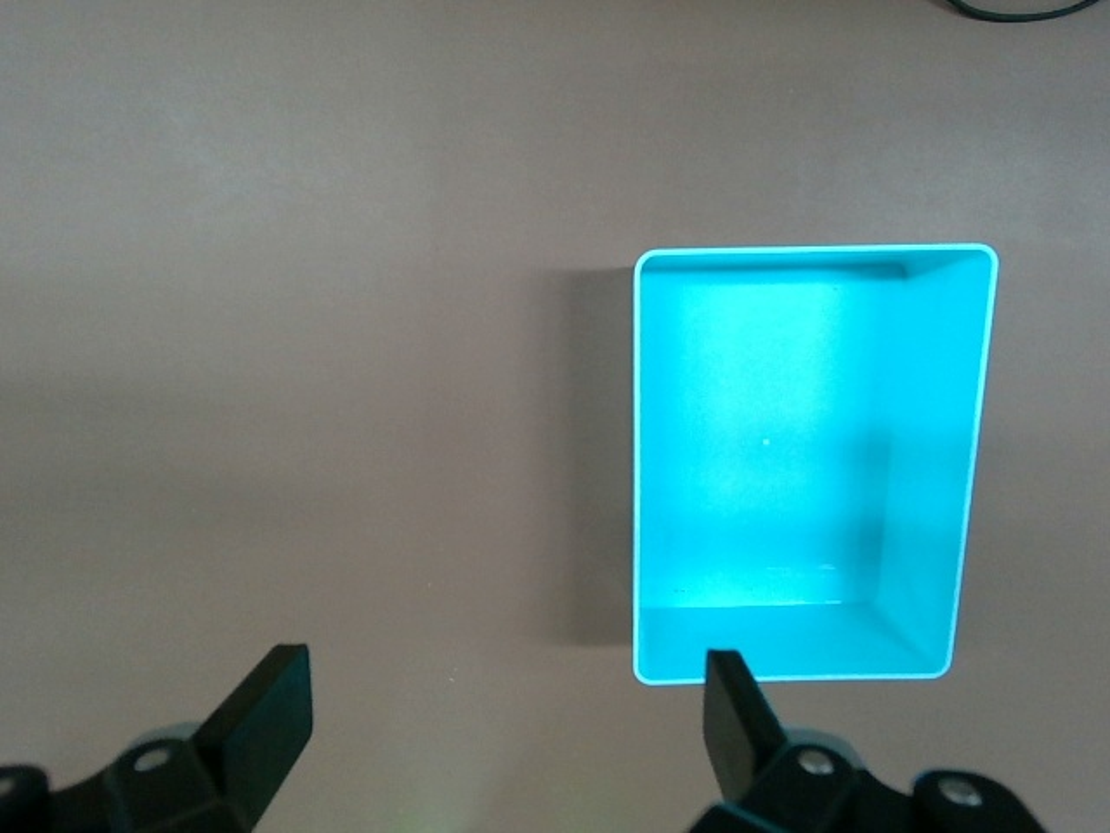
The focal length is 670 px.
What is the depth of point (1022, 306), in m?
0.547
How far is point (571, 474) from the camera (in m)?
0.576
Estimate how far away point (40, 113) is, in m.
0.518
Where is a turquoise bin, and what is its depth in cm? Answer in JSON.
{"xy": [810, 377], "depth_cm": 55.8}
